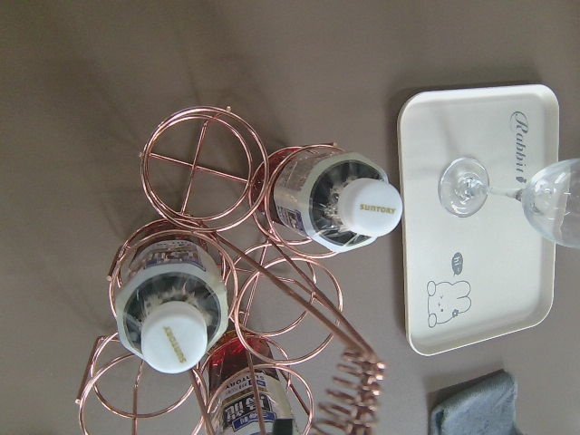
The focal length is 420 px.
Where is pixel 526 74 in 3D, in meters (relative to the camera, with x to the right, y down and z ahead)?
(0.278, -0.171, 0.496)

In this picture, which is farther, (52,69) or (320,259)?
(320,259)

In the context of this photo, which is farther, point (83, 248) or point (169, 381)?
point (169, 381)

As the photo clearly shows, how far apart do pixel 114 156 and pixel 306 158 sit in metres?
0.177

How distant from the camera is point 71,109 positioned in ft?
1.169

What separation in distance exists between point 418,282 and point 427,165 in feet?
0.447

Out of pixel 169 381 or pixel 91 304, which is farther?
pixel 169 381

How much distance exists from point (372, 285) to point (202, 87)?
0.277m

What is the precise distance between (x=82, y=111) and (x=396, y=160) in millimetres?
312

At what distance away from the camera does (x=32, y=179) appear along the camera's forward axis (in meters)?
0.356

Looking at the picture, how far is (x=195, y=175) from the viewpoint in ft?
1.305

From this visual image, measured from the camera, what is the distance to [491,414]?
556 mm

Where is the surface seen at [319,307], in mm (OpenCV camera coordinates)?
(32, 96, 462)

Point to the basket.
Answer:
(352, 393)

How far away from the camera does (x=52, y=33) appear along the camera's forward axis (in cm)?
34.3

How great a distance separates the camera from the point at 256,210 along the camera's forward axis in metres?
0.420

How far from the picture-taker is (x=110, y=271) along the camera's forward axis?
38.5cm

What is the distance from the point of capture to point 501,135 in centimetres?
49.7
